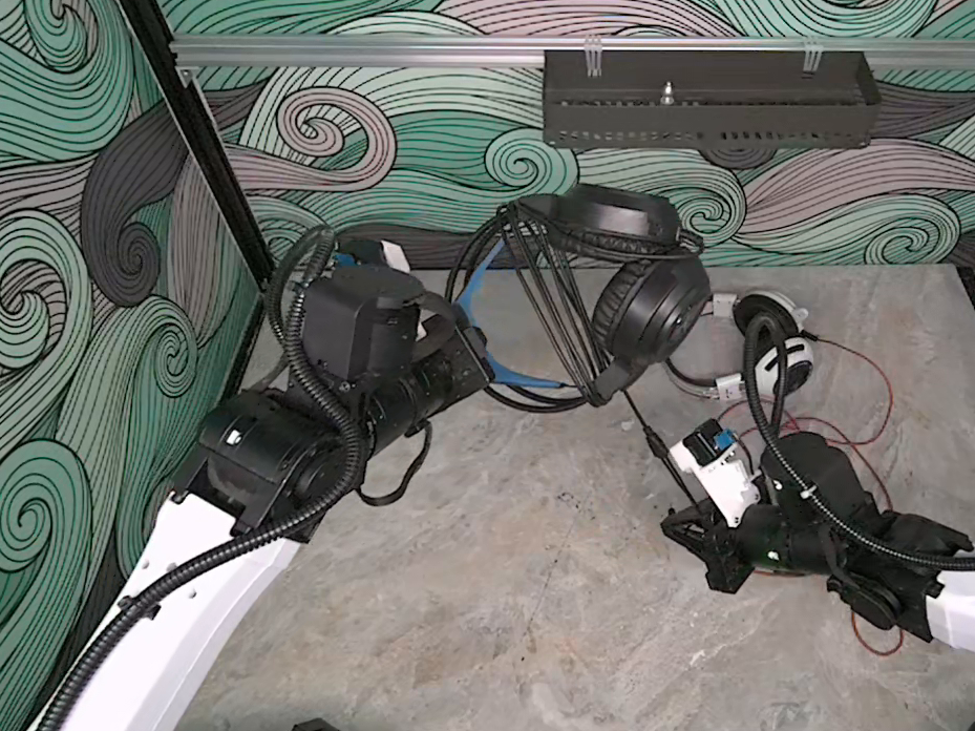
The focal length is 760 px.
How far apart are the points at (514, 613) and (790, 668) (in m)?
0.32
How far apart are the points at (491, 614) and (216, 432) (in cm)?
53.7
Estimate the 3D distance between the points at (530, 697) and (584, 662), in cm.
6.9
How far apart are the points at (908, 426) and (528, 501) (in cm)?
53.7
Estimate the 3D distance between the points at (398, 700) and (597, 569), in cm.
26.1
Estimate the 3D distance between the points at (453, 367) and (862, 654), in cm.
59.7
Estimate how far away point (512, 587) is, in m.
0.90
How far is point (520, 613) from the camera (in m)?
0.89
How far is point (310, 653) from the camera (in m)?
0.85
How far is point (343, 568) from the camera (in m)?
0.92
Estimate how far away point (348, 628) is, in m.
0.87
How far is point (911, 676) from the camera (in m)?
0.84
